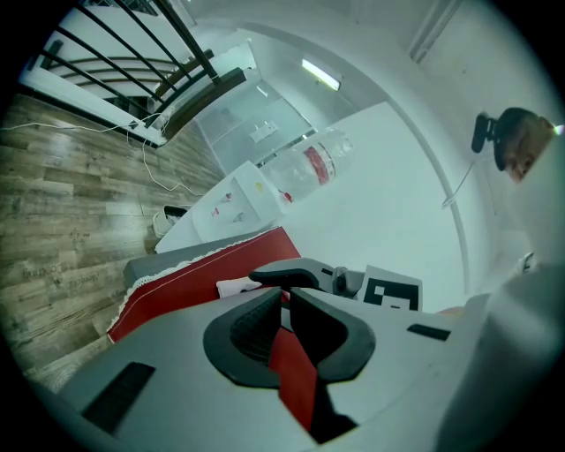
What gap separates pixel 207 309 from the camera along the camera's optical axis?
65mm

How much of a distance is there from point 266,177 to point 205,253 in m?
0.509

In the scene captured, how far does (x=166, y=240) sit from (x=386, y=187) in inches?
56.25

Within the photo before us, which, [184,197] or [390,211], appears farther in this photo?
[184,197]

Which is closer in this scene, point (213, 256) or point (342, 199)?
point (213, 256)

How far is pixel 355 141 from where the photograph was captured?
795mm

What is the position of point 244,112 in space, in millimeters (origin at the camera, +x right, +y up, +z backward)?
(-1026, 2751, -2660)

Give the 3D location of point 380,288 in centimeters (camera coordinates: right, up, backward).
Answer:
(9.3, -6.3, -10.8)

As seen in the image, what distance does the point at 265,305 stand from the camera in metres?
0.083

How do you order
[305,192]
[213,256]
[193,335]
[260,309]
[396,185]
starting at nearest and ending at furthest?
[193,335] → [260,309] → [213,256] → [305,192] → [396,185]

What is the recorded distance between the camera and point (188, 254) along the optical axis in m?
0.126

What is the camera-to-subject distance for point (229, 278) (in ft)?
0.544

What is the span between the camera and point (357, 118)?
2.582 feet

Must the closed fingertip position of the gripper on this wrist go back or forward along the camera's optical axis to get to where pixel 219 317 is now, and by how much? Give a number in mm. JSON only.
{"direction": "back", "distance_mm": 50}

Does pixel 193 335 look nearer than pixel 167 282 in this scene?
Yes

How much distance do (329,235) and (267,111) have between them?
3.367m

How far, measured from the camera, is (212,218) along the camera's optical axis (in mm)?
580

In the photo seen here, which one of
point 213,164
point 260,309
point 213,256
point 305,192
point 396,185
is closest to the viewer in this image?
point 260,309

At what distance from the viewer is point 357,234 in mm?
807

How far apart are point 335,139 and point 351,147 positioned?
0.097 m

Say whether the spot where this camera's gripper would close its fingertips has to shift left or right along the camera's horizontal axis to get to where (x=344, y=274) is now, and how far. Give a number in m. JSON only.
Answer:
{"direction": "right", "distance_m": 0.057}

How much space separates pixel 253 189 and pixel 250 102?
366.6cm

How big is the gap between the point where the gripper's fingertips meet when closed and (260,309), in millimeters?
40

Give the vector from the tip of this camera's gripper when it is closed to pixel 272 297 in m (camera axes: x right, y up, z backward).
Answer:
(-0.018, -0.002, 0.017)

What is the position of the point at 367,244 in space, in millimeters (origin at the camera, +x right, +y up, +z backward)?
(543, -135, -801)

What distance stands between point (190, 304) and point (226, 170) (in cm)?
316.4

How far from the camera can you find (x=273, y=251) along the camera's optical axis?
0.411 m
